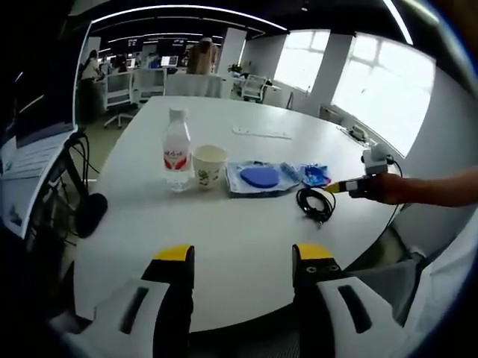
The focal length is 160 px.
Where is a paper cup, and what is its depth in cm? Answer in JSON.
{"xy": [210, 158], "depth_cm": 32.3}
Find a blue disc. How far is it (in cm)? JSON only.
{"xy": [264, 178], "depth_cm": 40.6}
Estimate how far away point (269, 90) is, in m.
3.21
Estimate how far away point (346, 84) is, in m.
2.11
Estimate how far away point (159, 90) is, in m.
1.93
